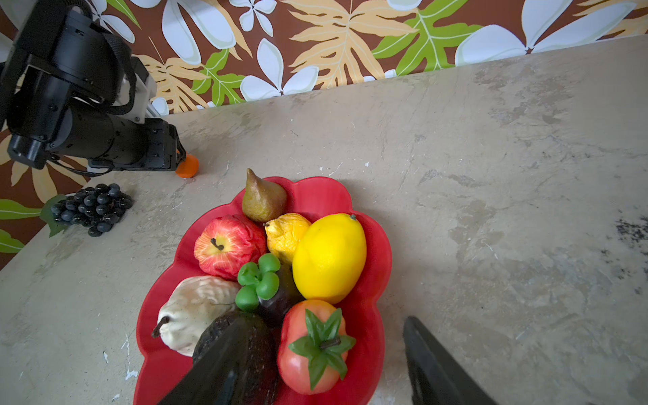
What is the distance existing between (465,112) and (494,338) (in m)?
0.286

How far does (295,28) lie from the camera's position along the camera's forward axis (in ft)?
1.520

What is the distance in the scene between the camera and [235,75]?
22.73 inches

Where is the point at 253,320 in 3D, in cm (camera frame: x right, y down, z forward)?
(-5.5, 8.7, 17.8)

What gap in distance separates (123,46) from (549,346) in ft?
1.519

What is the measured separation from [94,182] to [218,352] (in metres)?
0.726

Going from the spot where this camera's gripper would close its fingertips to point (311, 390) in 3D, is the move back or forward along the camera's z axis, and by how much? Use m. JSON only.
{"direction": "forward", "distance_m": 0.046}

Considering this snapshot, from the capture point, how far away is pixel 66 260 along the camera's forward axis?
0.406m

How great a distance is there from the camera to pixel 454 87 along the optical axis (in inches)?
14.98

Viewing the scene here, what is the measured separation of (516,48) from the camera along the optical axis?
1.327 feet

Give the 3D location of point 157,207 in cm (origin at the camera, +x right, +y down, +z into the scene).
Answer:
(-30.8, 1.0, 42.1)

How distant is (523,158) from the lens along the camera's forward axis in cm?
26.8

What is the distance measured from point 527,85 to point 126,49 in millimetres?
520

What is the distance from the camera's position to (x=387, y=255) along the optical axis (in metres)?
0.193

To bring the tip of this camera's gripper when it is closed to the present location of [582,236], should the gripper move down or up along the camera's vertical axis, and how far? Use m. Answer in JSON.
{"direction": "up", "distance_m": 0.021}

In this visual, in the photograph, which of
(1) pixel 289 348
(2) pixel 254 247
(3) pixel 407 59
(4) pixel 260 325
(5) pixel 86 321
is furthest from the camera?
(3) pixel 407 59

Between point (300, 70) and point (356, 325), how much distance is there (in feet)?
1.698

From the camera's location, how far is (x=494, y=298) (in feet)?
0.651

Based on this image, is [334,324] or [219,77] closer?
[334,324]

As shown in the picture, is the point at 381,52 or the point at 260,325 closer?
the point at 260,325

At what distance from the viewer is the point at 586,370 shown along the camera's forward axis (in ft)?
0.525

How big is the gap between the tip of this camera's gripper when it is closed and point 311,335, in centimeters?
7.7

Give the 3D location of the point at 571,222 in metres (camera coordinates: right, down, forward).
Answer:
(0.236, 0.018, 0.215)

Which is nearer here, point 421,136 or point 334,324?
point 334,324

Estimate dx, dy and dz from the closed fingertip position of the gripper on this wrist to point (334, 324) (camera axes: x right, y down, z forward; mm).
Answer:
(9, 33, 71)

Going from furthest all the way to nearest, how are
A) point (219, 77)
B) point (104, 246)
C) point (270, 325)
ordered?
point (219, 77) > point (104, 246) > point (270, 325)

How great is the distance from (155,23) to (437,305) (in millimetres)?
753
